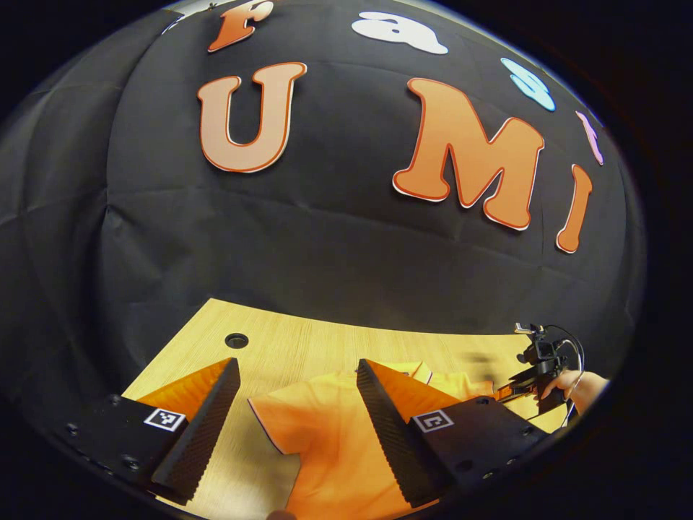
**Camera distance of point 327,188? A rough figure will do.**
46 centimetres

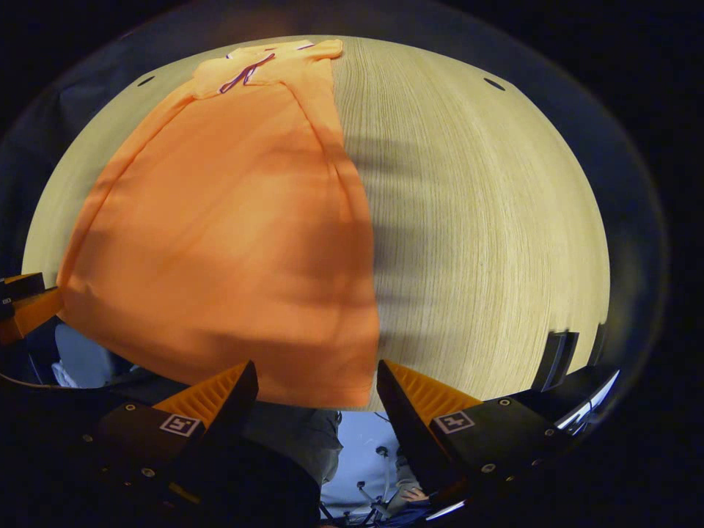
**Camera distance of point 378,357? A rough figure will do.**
15 centimetres

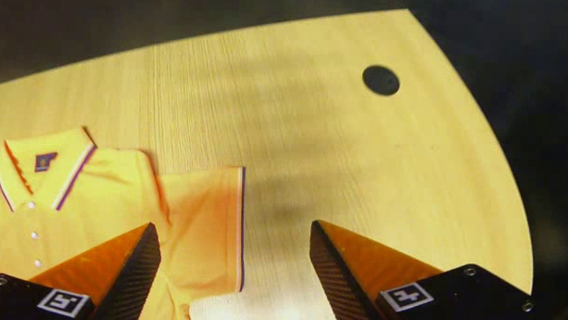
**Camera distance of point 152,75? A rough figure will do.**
37 centimetres

